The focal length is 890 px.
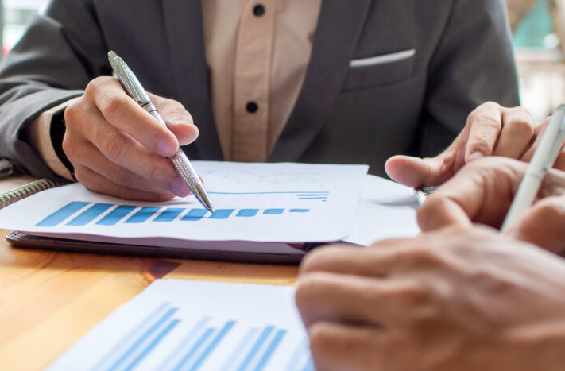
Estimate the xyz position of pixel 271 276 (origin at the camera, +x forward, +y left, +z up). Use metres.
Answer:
(0.73, 0.01, -0.07)

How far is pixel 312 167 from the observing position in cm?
107

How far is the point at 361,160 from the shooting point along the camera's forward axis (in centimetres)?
140

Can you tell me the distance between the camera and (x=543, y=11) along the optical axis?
8.51 feet

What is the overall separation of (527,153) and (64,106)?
0.50 m

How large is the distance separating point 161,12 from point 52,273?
2.46 feet

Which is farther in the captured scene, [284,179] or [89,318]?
[284,179]

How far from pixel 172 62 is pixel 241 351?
2.98ft

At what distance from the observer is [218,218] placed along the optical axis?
82 centimetres

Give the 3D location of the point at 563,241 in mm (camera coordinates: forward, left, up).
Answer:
(588, -177, -36)

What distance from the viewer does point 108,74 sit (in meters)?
1.47

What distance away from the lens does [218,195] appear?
915mm

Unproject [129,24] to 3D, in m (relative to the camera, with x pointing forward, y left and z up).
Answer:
(1.40, 0.24, 0.26)

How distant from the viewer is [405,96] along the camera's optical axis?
139 centimetres

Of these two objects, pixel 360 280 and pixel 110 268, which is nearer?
pixel 360 280

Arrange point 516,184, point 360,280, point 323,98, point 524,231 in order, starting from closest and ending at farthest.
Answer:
point 360,280, point 524,231, point 516,184, point 323,98

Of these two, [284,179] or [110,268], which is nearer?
[110,268]

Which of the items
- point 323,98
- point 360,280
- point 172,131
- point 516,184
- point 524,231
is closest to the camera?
point 360,280

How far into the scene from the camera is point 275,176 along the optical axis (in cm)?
101

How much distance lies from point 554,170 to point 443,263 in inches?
12.1

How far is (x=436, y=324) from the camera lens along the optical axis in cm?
44

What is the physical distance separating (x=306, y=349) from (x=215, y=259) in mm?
250

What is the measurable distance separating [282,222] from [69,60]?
2.23 feet
